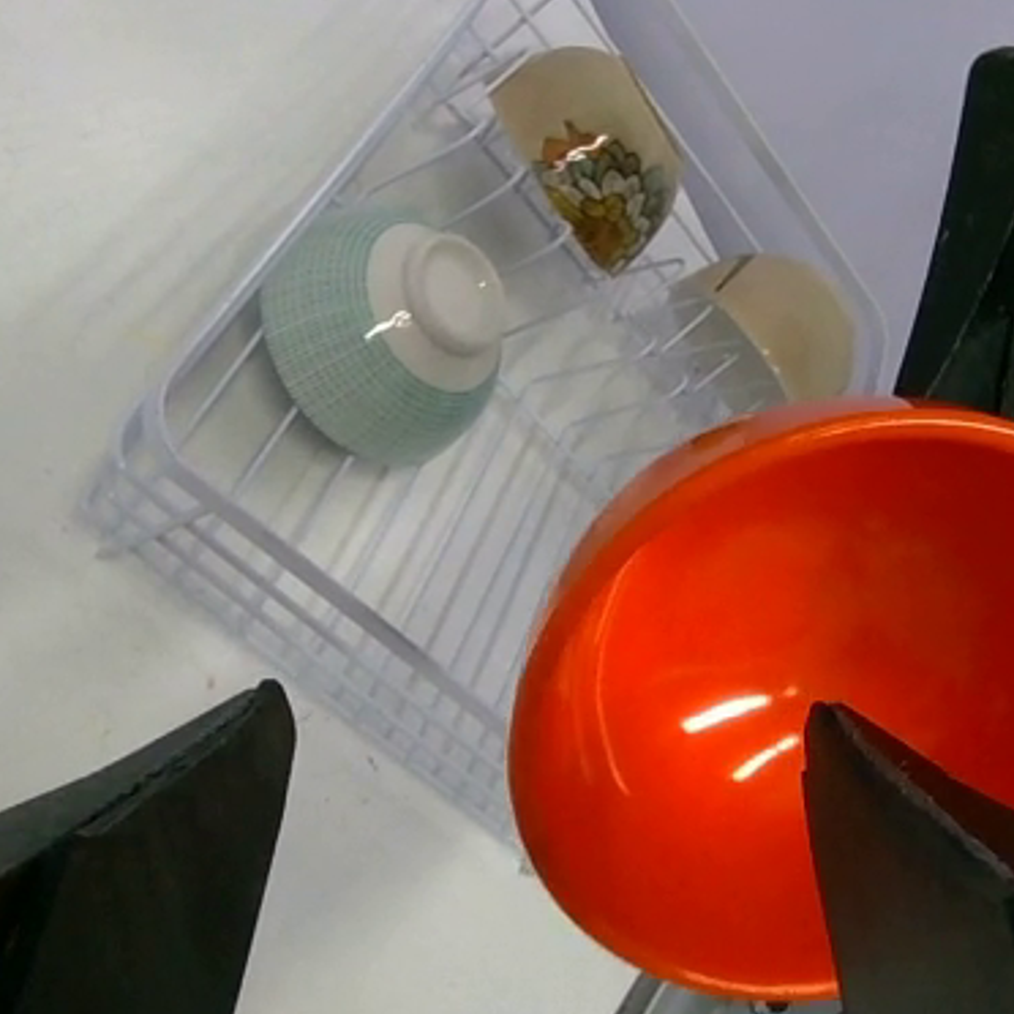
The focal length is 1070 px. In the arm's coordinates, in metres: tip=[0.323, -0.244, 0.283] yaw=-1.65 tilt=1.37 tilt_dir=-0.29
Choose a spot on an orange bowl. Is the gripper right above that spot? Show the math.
Orange bowl: at (933, 571)
Where the gripper would land: (504, 730)
Error right in the picture ≈ 0.067 m
Error up in the picture ≈ 0.036 m
Picture right, in the arm's axes = (cos(yaw), sin(yaw)) = (cos(-1.65), sin(-1.65)) = (-0.079, -0.997)
Picture up, in the arm's axes = (-sin(yaw), cos(yaw)) = (0.997, -0.079)
Move = error right × picture right + error up × picture up = 0.067 × (-0.079, -0.997) + 0.036 × (0.997, -0.079) = (0.031, -0.070) m
Target = tip + move = (0.323, -0.244) + (0.031, -0.070) = (0.354, -0.314) m
Length of the move = √(0.031² + (-0.070)²) = 0.077 m
Lined up (within 0.02 m)? 0.077 ≥ 0.02, so no
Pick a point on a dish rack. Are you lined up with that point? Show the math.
Dish rack: at (388, 584)
Where the gripper would land: (504, 730)
Error right in the picture ≈ 0.149 m (as if seen from straight overhead; perspective puts the point's pixel left of the landing spot)
Error up in the picture ≈ 0.144 m
Picture right, in the arm's axes = (cos(yaw), sin(yaw)) = (cos(-1.65), sin(-1.65)) = (-0.079, -0.997)
Picture up, in the arm's axes = (-sin(yaw), cos(yaw)) = (0.997, -0.079)
Move = error right × picture right + error up × picture up = 0.149 × (-0.079, -0.997) + 0.144 × (0.997, -0.079) = (0.132, -0.160) m
Target = tip + move = (0.323, -0.244) + (0.132, -0.160) = (0.455, -0.404) m
Length of the move = √(0.132² + (-0.160)²) = 0.207 m
Lined up (within 0.02 m)? 0.207 ≥ 0.02, so no
